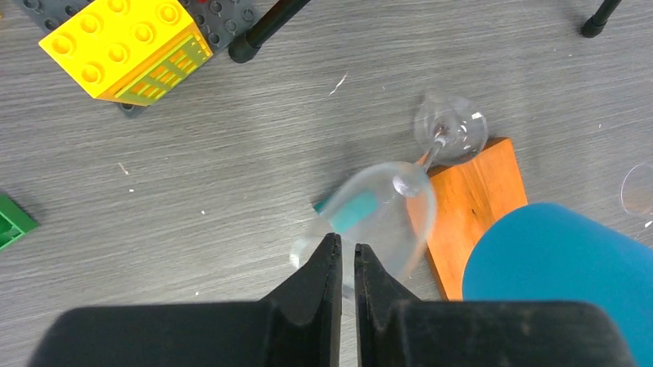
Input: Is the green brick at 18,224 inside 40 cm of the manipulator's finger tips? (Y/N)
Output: Y
